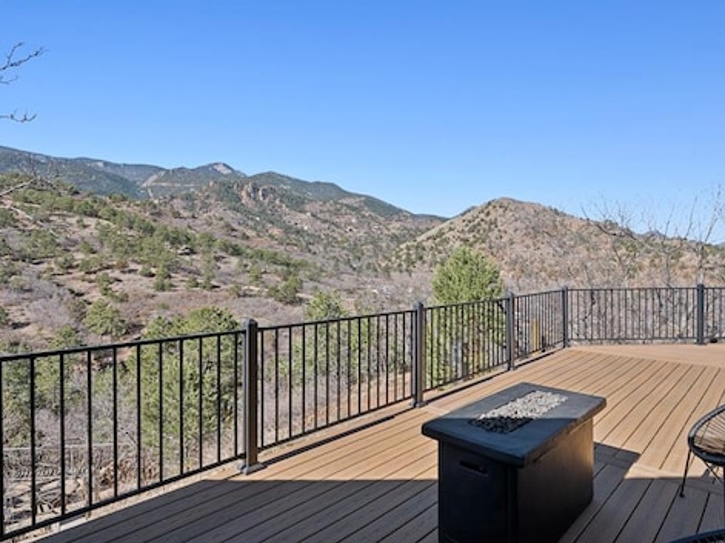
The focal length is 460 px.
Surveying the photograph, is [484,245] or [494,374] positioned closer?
[494,374]

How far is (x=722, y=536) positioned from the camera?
1.08 m

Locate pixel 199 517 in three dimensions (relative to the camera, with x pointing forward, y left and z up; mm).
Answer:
(2458, 854, -1297)

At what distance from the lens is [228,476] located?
9.71 ft

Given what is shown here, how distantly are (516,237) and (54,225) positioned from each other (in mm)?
22989

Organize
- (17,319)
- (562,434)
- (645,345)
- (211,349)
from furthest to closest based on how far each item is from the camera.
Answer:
(17,319) → (211,349) → (645,345) → (562,434)

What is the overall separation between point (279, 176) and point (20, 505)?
99.2ft

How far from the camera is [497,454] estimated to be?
1.77 meters

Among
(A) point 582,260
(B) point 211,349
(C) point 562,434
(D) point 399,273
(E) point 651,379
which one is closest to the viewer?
(C) point 562,434

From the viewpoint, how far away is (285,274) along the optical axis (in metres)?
21.0

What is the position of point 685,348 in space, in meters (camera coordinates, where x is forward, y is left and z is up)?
(6.74, -4.95, -1.17)

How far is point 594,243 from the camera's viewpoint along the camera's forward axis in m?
18.3

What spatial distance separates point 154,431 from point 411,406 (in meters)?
6.62

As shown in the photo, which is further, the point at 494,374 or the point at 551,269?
the point at 551,269

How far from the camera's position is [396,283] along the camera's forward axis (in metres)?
22.0

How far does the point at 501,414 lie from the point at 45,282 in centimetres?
1820

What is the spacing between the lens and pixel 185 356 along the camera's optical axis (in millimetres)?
9049

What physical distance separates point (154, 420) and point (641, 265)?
47.6 ft

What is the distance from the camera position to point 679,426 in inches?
141

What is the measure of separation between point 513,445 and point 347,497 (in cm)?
121

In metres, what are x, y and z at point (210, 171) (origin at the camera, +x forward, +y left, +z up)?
(33.47, 10.95, 7.27)

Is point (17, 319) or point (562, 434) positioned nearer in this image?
point (562, 434)

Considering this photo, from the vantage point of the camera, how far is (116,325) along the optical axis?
14882mm
